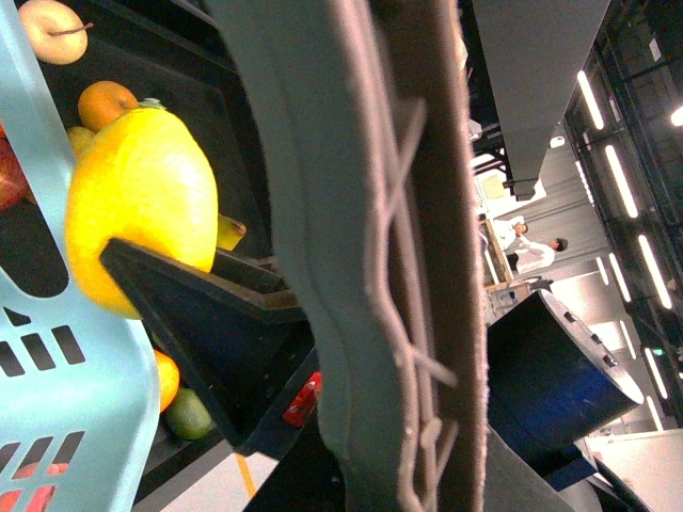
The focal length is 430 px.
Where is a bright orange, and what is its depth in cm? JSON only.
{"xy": [105, 100], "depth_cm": 57.4}
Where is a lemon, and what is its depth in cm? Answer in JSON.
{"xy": [143, 186], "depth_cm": 13.5}
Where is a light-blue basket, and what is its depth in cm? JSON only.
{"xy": [93, 402], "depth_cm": 22.7}
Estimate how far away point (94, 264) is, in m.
0.134
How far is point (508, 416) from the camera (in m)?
0.159
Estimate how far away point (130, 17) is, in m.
0.666
